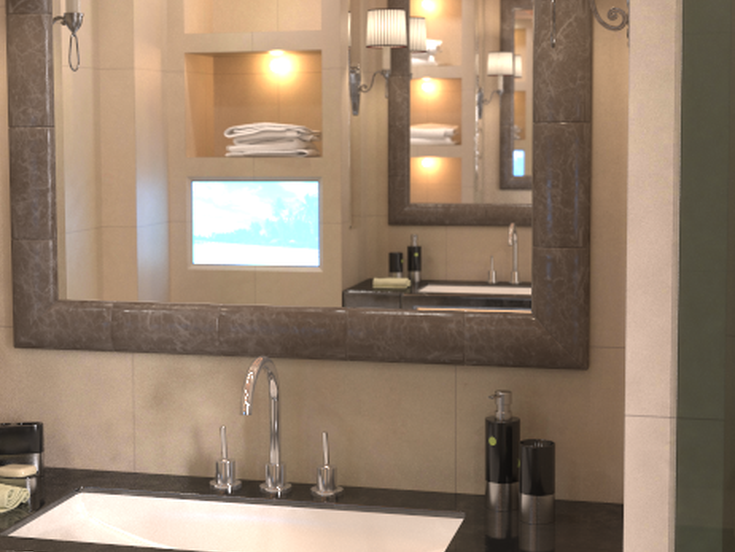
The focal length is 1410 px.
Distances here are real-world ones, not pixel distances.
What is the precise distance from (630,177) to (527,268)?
0.78 metres

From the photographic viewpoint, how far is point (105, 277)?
8.98ft

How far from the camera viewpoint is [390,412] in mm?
2655

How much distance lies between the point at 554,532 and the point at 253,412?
0.65m

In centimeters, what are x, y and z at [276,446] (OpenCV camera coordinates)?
(-17, 32, 263)

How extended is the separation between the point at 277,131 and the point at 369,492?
0.69m

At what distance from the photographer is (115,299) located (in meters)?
2.74

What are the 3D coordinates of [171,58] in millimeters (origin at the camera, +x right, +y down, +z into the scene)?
(-374, -415, 2661)

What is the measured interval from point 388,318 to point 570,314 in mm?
329

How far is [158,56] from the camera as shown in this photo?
2.67 metres

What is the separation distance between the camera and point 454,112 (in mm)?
2550

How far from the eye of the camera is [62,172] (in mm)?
2735

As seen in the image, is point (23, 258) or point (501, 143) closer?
point (501, 143)

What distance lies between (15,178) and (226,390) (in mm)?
589

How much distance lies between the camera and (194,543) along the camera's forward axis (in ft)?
8.56

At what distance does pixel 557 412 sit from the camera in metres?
2.58

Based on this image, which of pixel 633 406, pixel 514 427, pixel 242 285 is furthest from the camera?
pixel 242 285

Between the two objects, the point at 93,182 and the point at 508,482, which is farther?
the point at 93,182

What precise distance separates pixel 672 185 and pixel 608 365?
2.72ft

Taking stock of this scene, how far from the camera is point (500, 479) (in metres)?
2.51

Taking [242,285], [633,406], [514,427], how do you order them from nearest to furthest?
[633,406] → [514,427] → [242,285]

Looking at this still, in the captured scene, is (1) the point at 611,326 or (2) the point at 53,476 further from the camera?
(2) the point at 53,476

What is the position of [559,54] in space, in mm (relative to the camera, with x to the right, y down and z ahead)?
(334, -387, 2479)
